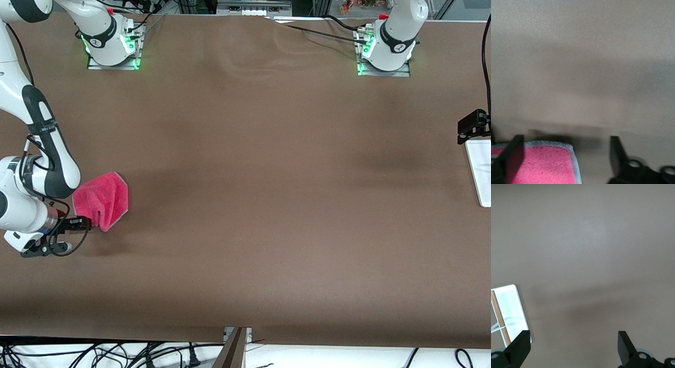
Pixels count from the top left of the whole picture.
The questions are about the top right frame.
Q: what's the side-to-side gap from the fingers to the towel at pixel (541, 168)
(Unit: cm)
A: left by 2.5
Q: To aim at the towel at pixel (541, 168), must I shift up or down in what my camera sees?
A: down
Q: distance camera the towel at pixel (541, 168)
(Unit: cm) Digits only.
A: 16.7
